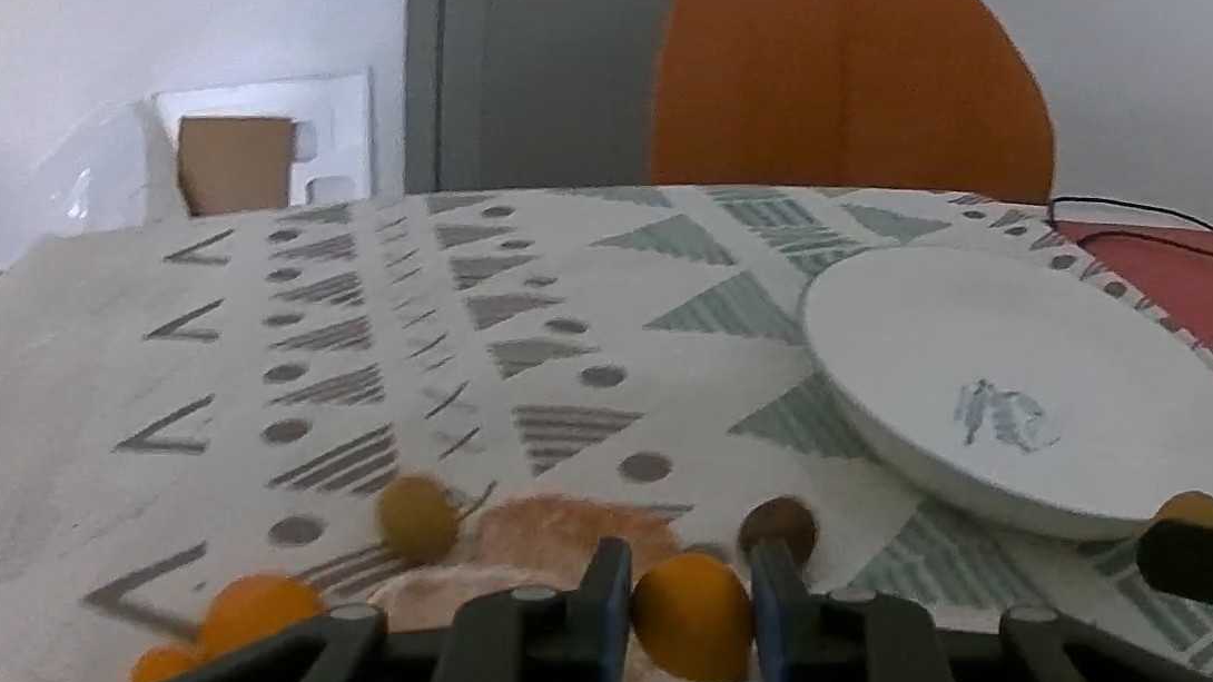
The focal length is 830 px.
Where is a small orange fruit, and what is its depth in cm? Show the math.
Position in the image: (689, 605)
Endpoints: (692, 554), (692, 681)
Size in pixels = 681 - 554 = 127 px
True size: about 2.1 cm
Distance = focal length * true size / size in pixels = 830 * 2.1 / 127 = 13.7 cm
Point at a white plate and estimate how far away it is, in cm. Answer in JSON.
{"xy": [1004, 385], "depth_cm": 36.8}
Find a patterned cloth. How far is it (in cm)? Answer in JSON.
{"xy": [157, 415], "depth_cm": 27.5}
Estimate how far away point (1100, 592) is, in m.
0.266
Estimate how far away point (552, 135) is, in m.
1.670
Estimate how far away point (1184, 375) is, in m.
0.345
